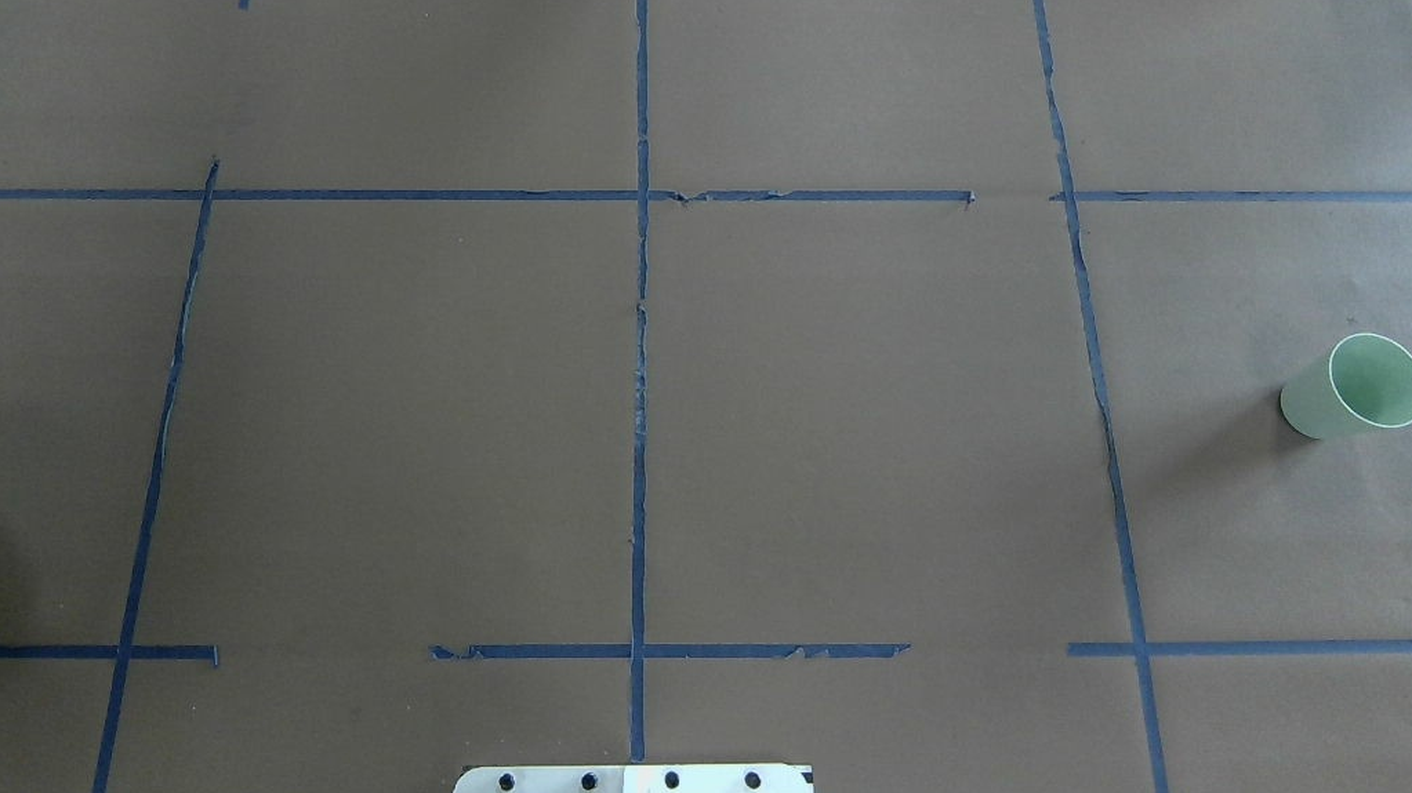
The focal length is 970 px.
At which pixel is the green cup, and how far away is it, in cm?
(1371, 379), 79.7 cm
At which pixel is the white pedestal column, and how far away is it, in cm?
(559, 785), 70.8 cm
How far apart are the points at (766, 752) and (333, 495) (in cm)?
40.0
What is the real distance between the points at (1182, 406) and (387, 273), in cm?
70.3
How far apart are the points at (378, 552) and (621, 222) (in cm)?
35.3
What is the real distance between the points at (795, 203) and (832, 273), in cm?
7.7
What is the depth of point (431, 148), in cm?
91.8
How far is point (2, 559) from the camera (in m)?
0.774
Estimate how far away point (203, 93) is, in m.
0.933
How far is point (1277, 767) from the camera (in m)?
0.732
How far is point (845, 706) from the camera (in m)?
0.741
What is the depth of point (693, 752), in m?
0.732
